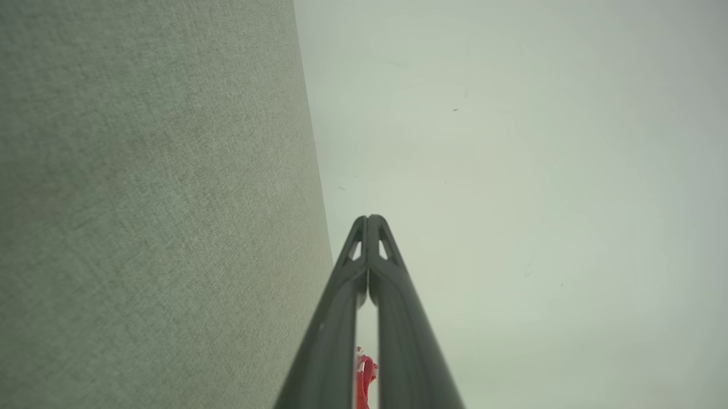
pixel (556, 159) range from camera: 42.7 cm
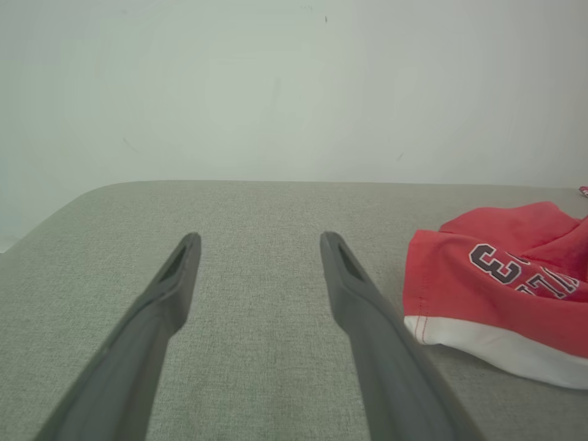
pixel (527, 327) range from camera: 21.5 cm
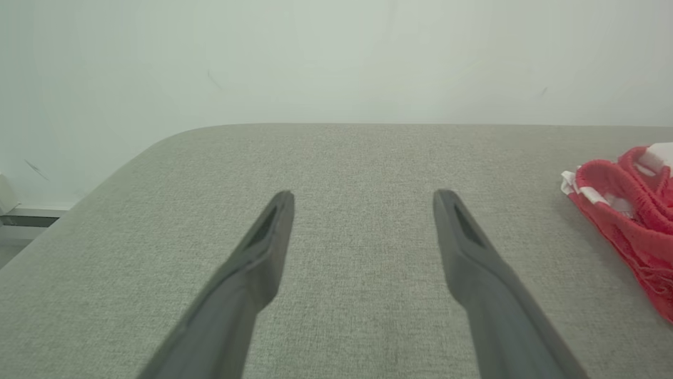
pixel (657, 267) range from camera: 19.9 cm
